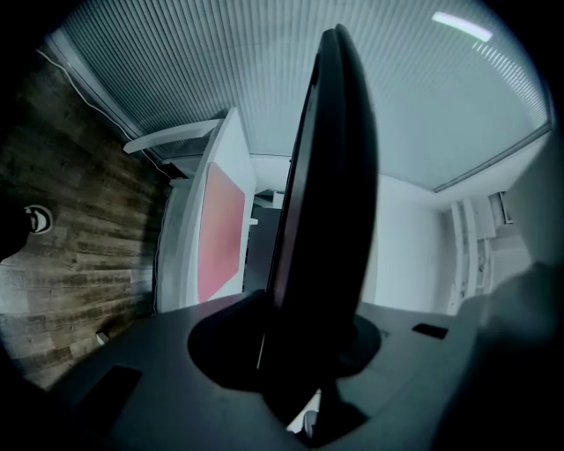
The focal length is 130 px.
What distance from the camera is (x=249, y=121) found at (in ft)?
1.716

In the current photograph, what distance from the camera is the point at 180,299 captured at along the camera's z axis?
0.888 ft

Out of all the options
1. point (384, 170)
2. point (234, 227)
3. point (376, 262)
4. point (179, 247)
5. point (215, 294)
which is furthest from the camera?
point (376, 262)

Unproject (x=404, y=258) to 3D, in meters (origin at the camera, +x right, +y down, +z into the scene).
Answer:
(1.101, 0.305, 0.935)

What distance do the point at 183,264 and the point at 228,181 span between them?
33.8cm

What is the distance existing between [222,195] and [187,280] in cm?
30.0

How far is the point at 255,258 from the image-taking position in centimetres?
83.7

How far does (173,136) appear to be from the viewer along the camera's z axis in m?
0.439

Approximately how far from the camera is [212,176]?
367 mm

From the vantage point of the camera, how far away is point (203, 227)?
0.347 metres

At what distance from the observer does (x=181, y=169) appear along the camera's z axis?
85.7 cm

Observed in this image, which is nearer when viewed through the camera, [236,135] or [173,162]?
[236,135]

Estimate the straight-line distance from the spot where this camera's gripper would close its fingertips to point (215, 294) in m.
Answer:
0.463

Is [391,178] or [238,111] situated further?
[391,178]

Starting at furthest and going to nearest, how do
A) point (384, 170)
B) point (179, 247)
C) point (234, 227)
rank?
point (384, 170)
point (234, 227)
point (179, 247)

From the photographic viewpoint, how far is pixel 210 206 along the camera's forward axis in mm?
375

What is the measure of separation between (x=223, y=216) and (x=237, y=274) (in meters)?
0.384

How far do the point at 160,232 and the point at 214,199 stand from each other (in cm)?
90.4

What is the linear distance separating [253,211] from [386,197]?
116.8 cm

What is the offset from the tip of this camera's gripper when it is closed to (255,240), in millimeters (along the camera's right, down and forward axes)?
(-185, 47, 752)

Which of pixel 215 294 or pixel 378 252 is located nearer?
pixel 215 294

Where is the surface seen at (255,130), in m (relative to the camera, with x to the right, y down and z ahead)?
(-0.135, -0.472, 0.579)

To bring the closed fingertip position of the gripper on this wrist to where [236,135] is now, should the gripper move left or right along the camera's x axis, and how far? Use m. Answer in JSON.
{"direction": "left", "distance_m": 0.201}

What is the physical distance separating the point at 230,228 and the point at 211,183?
0.784 feet

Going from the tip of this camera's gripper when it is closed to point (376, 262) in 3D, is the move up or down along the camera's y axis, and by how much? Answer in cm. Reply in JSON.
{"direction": "down", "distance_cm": 24.3}

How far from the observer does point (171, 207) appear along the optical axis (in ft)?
3.014

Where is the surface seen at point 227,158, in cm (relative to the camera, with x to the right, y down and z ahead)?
(-20.4, -24.9, 45.1)
